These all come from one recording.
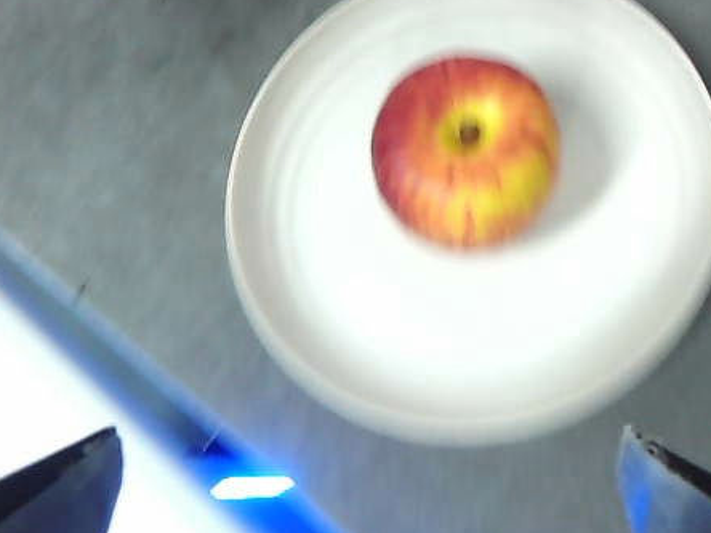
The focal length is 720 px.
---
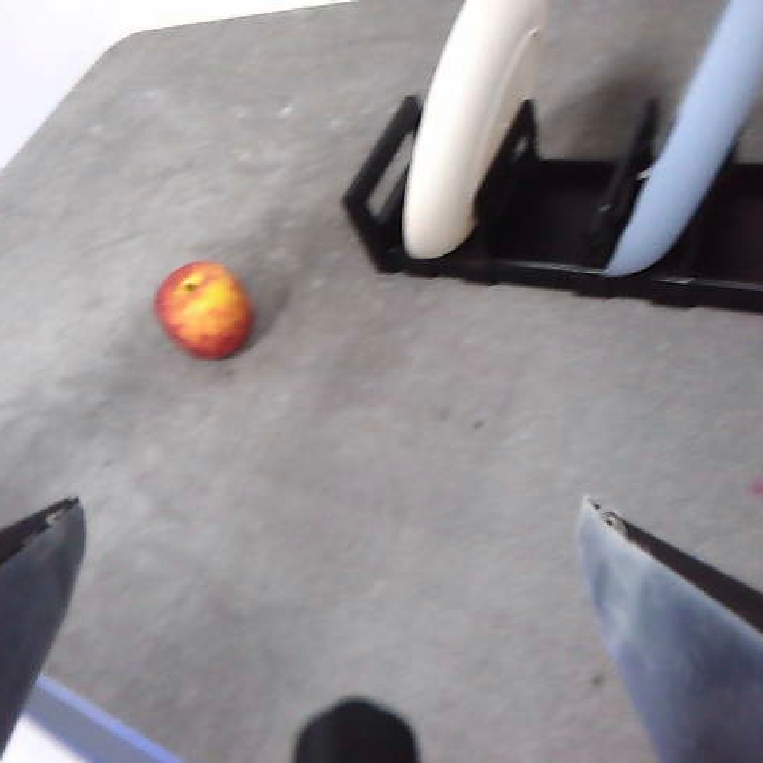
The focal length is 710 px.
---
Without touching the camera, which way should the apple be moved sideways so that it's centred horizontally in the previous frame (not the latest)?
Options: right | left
left
